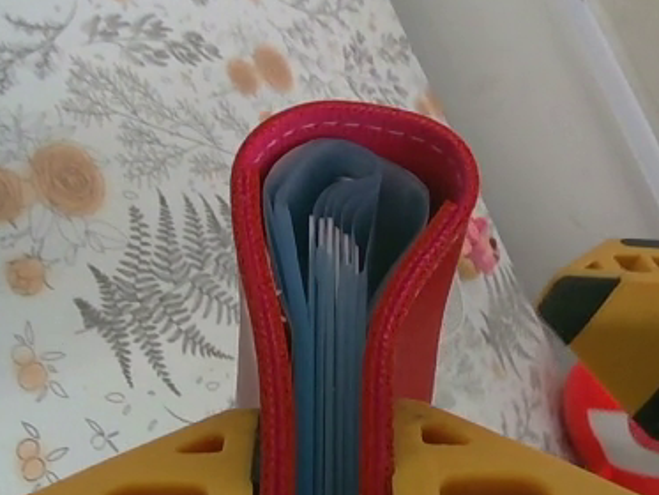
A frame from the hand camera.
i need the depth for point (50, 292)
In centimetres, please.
Depth: 31.4 cm.
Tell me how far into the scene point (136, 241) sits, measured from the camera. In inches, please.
Its depth is about 14.2 in.
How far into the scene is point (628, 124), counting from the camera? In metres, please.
Roughly 0.728 m from the viewpoint.
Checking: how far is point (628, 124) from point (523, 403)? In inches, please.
About 12.5 in.
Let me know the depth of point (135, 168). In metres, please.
I'd say 0.377 m.
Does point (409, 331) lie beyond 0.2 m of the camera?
no
